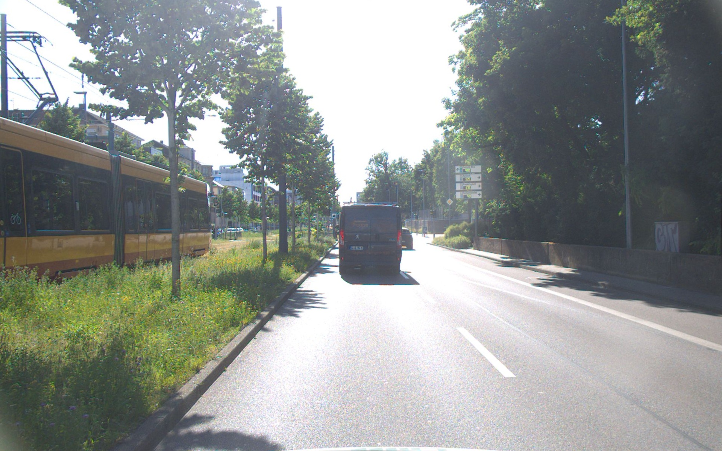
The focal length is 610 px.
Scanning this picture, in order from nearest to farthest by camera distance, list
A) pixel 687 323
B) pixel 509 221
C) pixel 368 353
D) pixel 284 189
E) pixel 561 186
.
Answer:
pixel 368 353 → pixel 687 323 → pixel 284 189 → pixel 561 186 → pixel 509 221

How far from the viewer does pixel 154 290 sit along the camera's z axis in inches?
402

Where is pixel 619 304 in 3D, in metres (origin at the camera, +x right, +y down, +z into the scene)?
(5.00, 1.56, 12.00)

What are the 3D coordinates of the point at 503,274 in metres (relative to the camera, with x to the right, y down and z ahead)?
(4.46, 1.64, 19.87)

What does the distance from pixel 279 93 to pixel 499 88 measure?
467 inches

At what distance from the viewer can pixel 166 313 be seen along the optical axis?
8.31 m

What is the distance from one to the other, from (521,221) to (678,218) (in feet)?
53.8

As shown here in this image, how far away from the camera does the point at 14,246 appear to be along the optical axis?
11077mm

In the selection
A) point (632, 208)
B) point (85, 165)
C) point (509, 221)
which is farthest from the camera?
point (509, 221)

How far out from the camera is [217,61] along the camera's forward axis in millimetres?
10182

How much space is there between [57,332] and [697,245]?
14.1 meters

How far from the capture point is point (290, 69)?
10.2 metres

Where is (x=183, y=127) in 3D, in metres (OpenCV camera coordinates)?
(-3.07, -1.50, 10.20)

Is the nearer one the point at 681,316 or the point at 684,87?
the point at 681,316

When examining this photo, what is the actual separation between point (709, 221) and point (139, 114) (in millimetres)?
12987

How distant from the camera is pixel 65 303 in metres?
9.11

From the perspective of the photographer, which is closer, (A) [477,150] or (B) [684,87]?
(B) [684,87]

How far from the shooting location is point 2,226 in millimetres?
10817

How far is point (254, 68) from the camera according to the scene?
406 inches

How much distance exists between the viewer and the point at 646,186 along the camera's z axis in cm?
1791

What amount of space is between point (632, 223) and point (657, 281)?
502 cm

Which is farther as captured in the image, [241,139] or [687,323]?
[241,139]

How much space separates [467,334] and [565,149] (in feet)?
65.0
